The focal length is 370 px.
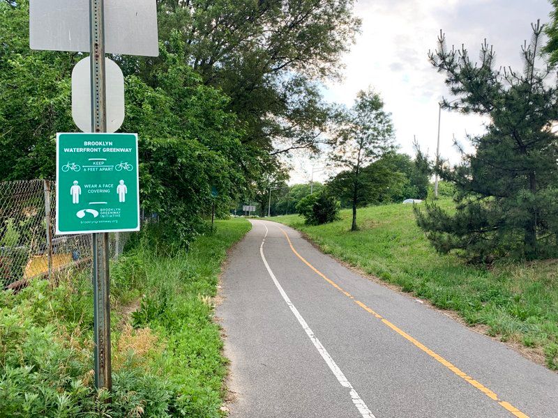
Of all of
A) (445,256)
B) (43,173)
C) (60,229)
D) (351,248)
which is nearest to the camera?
(60,229)

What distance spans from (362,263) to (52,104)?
11.5 m

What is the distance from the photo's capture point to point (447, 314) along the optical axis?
27.3ft

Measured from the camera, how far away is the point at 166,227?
11.4 m

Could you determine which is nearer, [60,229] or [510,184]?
[60,229]

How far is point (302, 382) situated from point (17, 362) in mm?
3039

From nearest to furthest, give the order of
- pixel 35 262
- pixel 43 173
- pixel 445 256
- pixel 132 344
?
1. pixel 132 344
2. pixel 35 262
3. pixel 43 173
4. pixel 445 256

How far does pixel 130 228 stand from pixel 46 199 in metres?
4.14

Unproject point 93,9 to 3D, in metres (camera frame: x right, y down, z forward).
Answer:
(-1.41, -1.52, 2.86)

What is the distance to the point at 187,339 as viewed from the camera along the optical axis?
5.36m

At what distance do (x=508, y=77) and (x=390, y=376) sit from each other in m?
10.4

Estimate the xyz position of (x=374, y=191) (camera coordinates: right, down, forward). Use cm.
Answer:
(708, -127, 2789)

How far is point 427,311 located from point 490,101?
23.6ft

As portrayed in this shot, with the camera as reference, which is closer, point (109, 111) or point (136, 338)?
point (109, 111)

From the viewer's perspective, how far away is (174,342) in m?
5.11

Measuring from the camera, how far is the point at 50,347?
10.6 ft

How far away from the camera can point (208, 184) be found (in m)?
12.2

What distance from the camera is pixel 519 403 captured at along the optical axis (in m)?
4.28

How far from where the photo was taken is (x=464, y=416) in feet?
13.0

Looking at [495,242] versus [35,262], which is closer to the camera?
[35,262]

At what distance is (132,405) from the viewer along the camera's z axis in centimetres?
296

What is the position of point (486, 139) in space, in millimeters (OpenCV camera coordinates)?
(6541, -2188, 11820)

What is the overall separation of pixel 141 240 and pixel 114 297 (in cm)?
377
